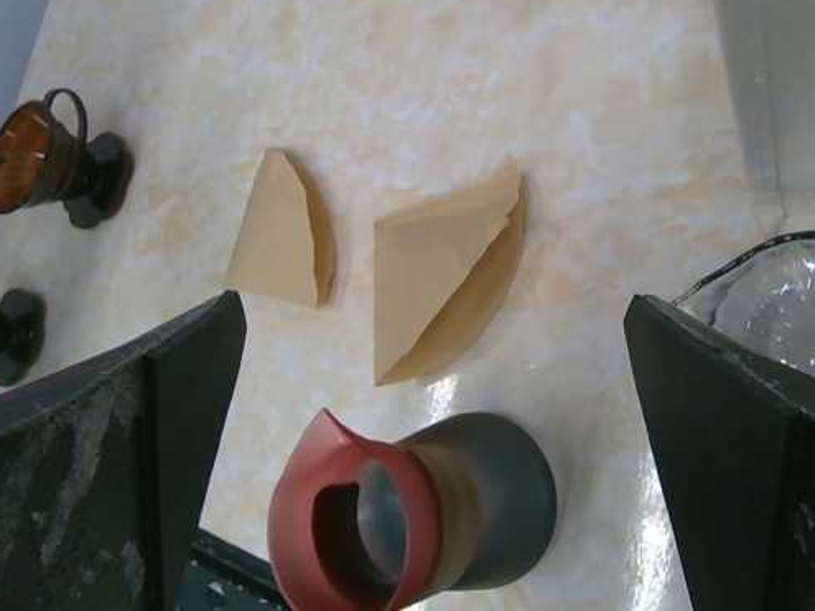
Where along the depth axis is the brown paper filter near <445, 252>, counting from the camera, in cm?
37.9
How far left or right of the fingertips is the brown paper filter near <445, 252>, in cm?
0.1 right
